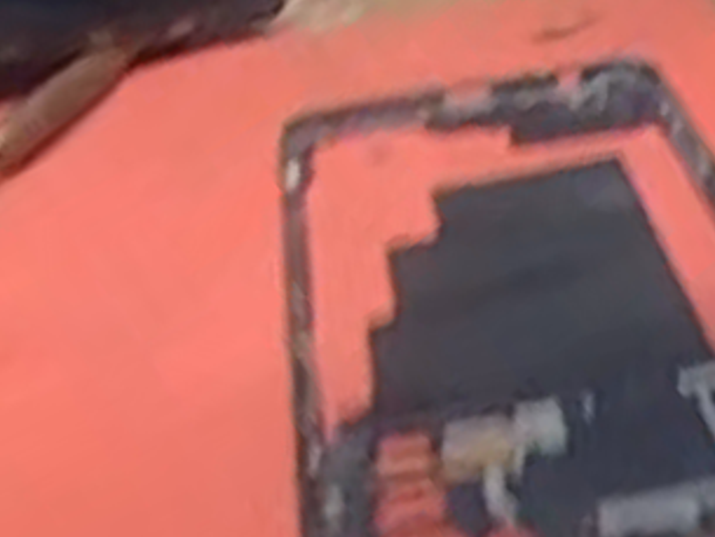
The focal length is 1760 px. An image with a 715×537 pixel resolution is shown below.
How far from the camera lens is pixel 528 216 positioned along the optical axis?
29.7cm

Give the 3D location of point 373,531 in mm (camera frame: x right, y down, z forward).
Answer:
(2, 33, 222)

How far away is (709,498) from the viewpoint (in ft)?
0.703

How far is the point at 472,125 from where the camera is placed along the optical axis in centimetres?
33.0

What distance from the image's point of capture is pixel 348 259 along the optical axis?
0.959ft

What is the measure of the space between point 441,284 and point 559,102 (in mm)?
66

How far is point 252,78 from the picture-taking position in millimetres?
376

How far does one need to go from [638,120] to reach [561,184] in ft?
0.090

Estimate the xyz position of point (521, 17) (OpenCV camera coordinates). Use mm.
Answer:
(35, -54, 377)

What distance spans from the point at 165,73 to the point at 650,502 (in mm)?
194

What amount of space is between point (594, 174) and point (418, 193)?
32mm

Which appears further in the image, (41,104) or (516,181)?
(41,104)

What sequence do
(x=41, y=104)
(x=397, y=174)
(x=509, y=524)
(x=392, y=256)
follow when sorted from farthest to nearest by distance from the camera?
1. (x=41, y=104)
2. (x=397, y=174)
3. (x=392, y=256)
4. (x=509, y=524)

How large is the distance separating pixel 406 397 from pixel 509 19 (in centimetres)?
14.8

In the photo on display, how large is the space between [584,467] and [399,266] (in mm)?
70

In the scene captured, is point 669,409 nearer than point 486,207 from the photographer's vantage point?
Yes

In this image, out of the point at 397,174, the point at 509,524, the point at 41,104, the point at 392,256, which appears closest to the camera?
the point at 509,524

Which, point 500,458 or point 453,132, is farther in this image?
point 453,132

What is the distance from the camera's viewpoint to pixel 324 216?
0.308 meters

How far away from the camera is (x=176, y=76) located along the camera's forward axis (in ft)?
1.241

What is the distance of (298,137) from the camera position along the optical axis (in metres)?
0.330

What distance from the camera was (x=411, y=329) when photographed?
0.882 ft

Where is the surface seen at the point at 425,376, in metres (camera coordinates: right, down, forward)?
(0.010, 0.016, 0.257)
